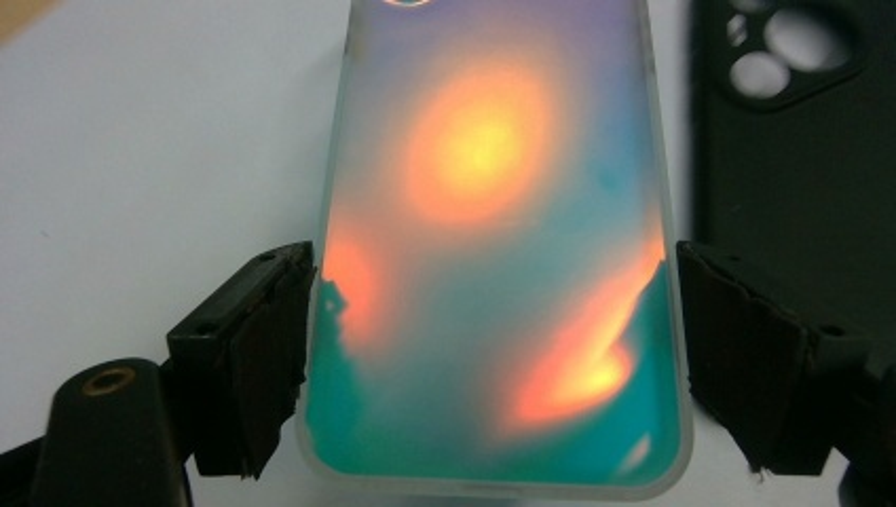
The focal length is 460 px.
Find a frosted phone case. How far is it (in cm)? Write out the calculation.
Pixel: (493, 387)
Opposite edges: (324, 249), (664, 249)
Apparent size = 664 - 324 = 340 px
True size: about 7.3 cm
Depth = focal length * true size / apparent size = 460 * 7.3 / 340 = 9.9 cm
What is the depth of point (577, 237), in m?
0.097
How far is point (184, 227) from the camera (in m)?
0.164
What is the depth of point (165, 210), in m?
0.166
